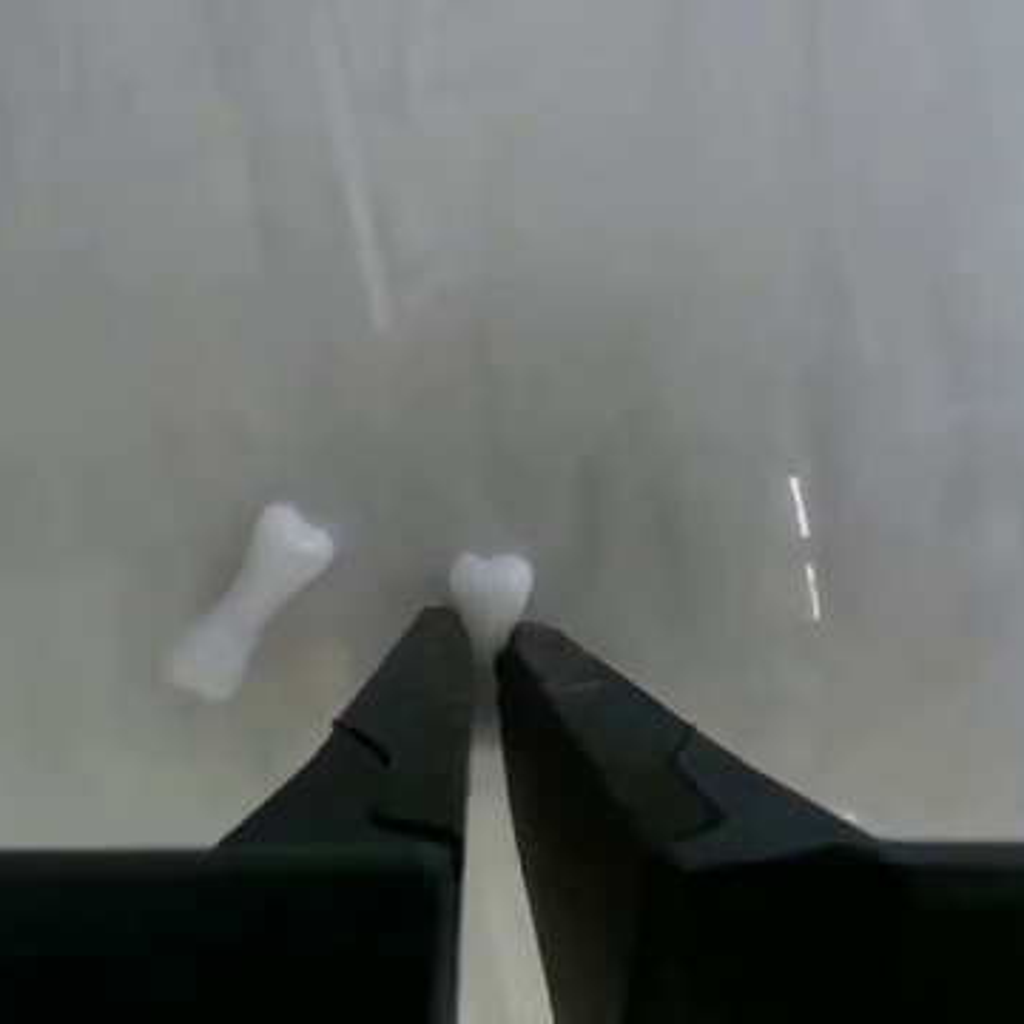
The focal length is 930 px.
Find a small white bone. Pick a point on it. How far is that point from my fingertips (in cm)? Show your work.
Where the fingertips would meet: at (508, 669), depth ≈ 10.9 cm
Small white bone: at (490, 593), depth ≈ 10.2 cm
Ahead = object depth − fingertip depth = 10.2 − 10.9 = -0.7 cm
Right of the fingertips ≈ -0.3 cm
Down from the fingertips ≈ -1.0 cm
Straight-line distance = √(ahead² + right² + down²) = √((-0.7)² + (-0.3)² + (-1.0)²) = 1.3 cm
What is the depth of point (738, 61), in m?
0.093
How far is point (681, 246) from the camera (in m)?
0.096
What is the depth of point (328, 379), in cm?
10.2
